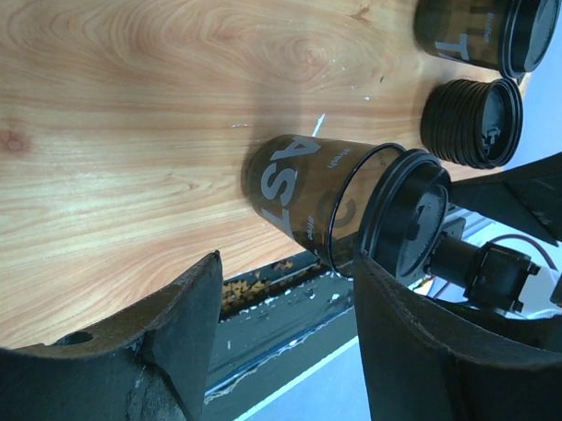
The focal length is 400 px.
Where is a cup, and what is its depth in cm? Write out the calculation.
Pixel: (489, 32)
Edge pixels: (414, 30), (551, 34)
Size in the image = sqrt((551 - 414)**2 + (34 - 30)**2) = 137 px
True size ~ 11.6 cm
Distance = focal length * true size / size in the image = 400 * 11.6 / 137 = 33.9 cm
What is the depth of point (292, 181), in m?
0.243
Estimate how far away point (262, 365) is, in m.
0.374
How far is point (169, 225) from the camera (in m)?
0.254
